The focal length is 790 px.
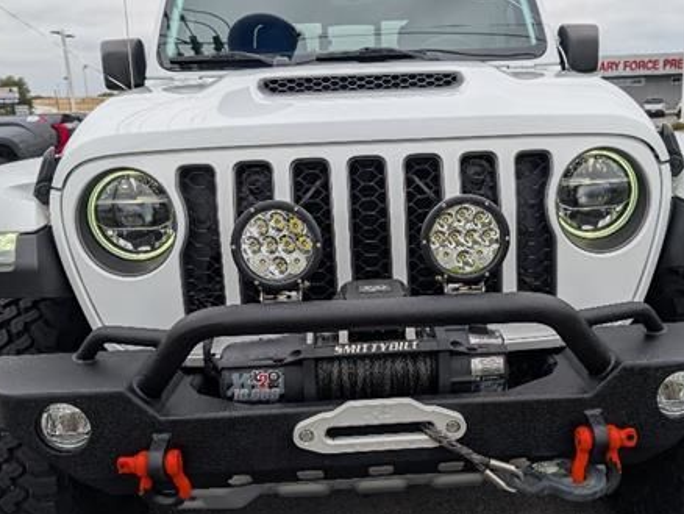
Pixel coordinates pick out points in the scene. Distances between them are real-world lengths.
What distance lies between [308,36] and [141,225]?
166cm

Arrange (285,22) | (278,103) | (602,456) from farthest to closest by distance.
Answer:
(285,22)
(278,103)
(602,456)

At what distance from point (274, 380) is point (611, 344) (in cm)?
84

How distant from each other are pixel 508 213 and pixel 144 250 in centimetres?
98

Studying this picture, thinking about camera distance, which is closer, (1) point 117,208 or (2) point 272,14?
(1) point 117,208

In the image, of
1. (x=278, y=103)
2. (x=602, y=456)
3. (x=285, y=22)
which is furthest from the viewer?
(x=285, y=22)

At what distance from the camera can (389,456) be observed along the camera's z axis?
6.25 feet

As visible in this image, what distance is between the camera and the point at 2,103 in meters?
12.7

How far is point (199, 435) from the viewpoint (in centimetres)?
185

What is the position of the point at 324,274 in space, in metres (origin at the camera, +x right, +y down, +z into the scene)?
(-0.05, 0.05, 2.17)

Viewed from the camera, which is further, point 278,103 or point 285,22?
point 285,22

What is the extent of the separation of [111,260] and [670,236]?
153 cm

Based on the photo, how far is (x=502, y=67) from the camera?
3.14 meters

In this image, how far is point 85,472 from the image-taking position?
1.94 meters

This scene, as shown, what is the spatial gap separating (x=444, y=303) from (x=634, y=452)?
2.22 feet

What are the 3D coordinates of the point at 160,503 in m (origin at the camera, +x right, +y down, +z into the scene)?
(-0.47, 0.64, 2.08)

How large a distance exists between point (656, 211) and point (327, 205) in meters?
0.89

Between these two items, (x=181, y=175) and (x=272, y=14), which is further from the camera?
(x=272, y=14)

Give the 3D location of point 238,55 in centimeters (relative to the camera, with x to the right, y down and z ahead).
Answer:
(-43, -83, 333)

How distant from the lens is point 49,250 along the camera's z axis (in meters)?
2.17

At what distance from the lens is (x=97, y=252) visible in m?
2.17

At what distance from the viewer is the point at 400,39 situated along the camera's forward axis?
348 centimetres

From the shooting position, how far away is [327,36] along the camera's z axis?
353 cm
